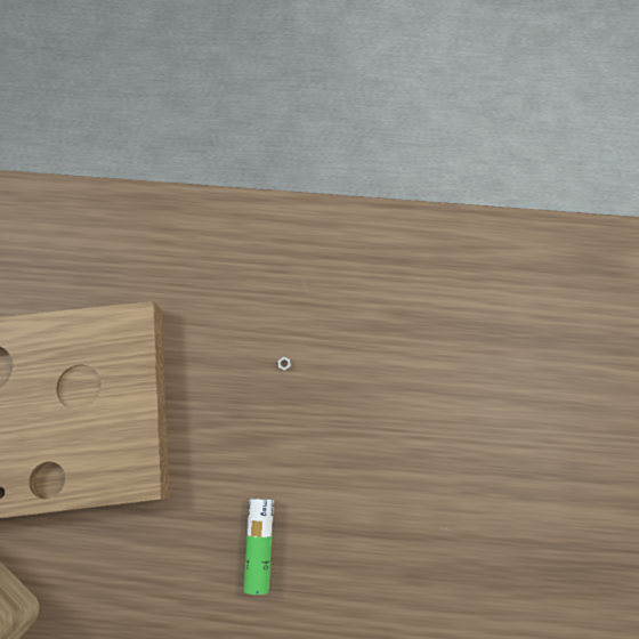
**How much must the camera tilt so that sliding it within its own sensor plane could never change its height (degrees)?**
15°

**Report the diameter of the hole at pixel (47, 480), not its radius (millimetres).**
27 millimetres

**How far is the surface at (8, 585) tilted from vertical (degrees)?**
0°

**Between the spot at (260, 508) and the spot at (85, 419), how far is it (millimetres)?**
149 millimetres

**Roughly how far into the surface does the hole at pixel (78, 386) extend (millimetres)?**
4 millimetres

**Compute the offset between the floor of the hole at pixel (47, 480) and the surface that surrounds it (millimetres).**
10 millimetres

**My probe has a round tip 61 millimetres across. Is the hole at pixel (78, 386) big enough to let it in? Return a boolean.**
false

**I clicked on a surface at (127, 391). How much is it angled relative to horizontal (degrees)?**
0°

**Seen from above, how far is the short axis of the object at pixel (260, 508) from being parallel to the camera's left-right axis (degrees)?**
0°

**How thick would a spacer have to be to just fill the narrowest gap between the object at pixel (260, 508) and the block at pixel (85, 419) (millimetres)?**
63 millimetres

